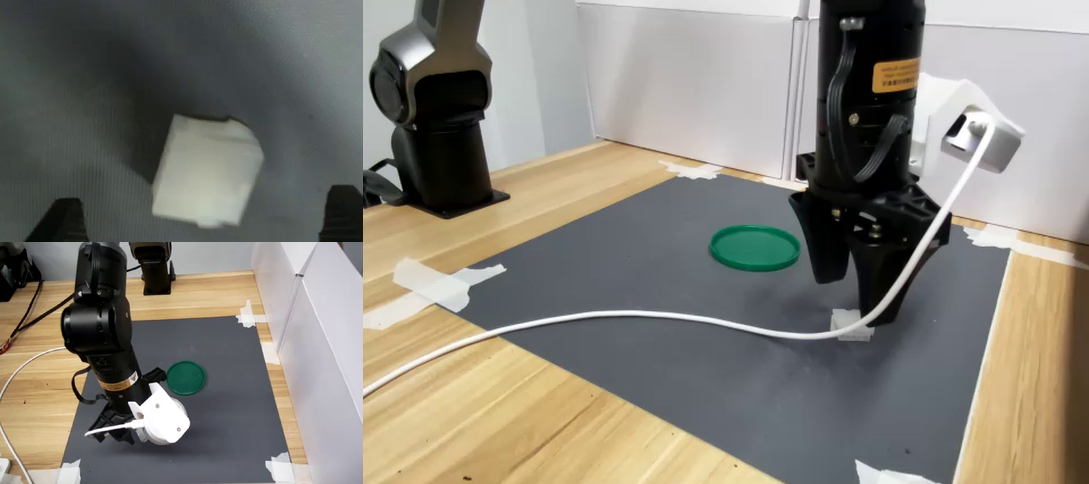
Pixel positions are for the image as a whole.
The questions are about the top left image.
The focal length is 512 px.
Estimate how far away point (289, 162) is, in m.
0.137
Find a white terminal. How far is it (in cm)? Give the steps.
Location: (207, 171)
Opposite edges: (192, 223), (223, 120)
Span in pixels = sqrt((223 - 192)^2 + (223 - 120)^2) = 108 px
Actual span: about 2.7 cm
Distance = focal length * actual span / span in pixels = 512 * 2.7 / 108 = 12.8 cm
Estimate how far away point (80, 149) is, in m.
0.135
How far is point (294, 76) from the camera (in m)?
0.127
